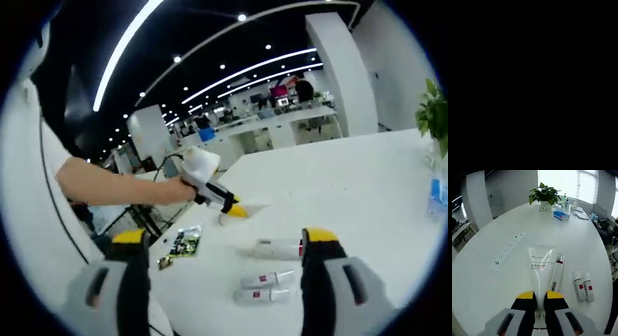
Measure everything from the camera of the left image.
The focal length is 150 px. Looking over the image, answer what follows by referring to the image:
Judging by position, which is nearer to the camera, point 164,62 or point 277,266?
point 277,266

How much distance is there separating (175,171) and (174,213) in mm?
2158

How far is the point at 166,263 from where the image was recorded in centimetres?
39.7

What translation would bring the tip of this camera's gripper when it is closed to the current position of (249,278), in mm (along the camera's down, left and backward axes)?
(200, -44, -129)

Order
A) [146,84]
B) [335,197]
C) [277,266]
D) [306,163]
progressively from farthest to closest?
[146,84]
[306,163]
[335,197]
[277,266]

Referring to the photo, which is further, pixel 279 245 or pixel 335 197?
pixel 335 197

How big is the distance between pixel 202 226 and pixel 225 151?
7.865 feet

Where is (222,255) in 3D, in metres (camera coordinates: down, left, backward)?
(0.266, 0.006, -0.378)

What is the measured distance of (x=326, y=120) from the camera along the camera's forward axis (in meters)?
2.475

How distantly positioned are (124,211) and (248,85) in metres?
5.747

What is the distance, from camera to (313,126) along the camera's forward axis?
2.685 meters

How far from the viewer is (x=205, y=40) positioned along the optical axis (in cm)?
198.6

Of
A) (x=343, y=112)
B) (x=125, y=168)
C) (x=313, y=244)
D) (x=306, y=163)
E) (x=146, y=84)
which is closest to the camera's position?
(x=313, y=244)

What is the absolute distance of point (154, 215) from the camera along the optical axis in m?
1.979

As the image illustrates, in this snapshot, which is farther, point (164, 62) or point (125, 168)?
point (125, 168)

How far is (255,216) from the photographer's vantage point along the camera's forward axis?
49.3 cm

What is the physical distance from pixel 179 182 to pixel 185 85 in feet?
16.095

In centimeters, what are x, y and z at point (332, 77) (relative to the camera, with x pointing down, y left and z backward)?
(-154.2, -185.3, -166.4)

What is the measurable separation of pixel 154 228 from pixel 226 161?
2.276 meters

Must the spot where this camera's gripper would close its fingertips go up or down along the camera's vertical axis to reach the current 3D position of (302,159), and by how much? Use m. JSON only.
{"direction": "up", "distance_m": 0.096}

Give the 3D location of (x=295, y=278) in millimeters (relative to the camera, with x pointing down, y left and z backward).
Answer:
(251, -158, -226)

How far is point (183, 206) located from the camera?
7.583 feet

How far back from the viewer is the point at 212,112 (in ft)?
17.886

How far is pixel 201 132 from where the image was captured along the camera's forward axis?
10.210 feet

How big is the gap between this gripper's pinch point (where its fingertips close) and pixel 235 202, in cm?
22.7

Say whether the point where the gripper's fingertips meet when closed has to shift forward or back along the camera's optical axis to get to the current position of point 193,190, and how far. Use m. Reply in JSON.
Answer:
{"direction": "forward", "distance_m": 0.174}

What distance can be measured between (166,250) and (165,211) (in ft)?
5.601
